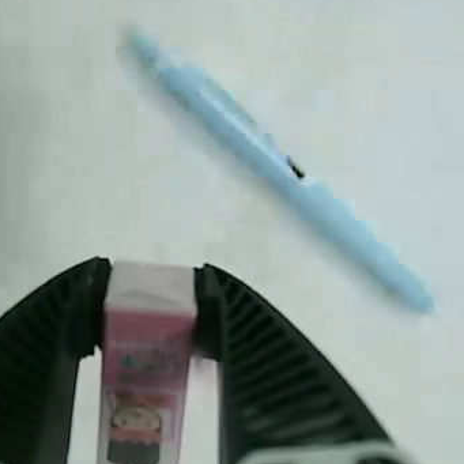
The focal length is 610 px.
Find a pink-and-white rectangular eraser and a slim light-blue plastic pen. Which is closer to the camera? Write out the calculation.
Pink-and-white rectangular eraser: pixel (147, 389), depth ≈ 12.5 cm
Slim light-blue plastic pen: pixel (275, 163), depth ≈ 22.4 cm
Compare the depths: 12.5 < 22.4
Closer: pink-and-white rectangular eraser
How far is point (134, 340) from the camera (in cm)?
12.1
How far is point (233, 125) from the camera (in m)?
0.22
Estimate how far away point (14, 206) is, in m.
0.21
